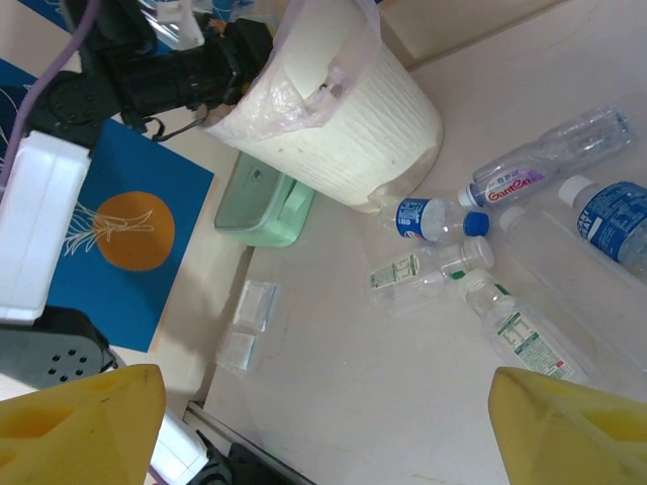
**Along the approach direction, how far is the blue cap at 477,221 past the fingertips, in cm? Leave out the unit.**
36.9

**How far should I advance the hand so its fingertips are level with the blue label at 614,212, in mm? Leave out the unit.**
252

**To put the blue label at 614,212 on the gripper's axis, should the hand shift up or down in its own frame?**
down

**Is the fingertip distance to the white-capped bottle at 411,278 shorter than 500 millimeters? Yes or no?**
Yes

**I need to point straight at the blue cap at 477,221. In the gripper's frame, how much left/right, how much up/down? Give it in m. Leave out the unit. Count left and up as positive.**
(-0.182, -0.119)

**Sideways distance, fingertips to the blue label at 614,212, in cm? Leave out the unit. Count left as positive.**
-25.1

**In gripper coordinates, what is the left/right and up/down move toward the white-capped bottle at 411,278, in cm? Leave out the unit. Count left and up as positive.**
(-10.5, -18.3)

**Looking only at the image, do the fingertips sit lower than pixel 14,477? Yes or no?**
No

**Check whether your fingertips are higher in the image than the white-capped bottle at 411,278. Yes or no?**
No

